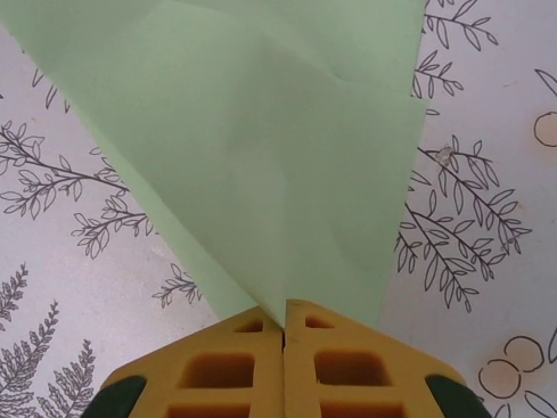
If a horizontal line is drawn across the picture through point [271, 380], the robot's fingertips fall above it.
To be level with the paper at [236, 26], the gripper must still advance 39 millimetres.
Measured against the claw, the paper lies left.
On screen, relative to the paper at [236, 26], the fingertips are lower.
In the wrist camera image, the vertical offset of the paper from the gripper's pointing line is 54 millimetres up.
